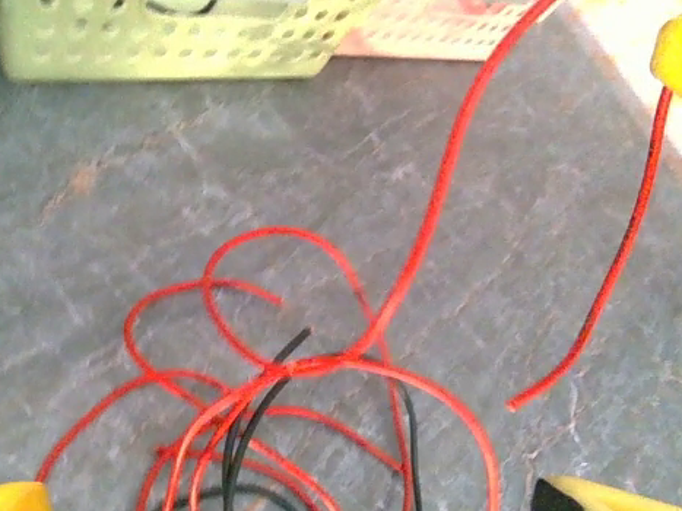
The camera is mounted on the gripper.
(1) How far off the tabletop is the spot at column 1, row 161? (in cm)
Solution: 0.0 centimetres
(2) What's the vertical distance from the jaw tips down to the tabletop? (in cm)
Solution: 14.6 centimetres
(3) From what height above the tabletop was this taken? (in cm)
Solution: 23.5 centimetres
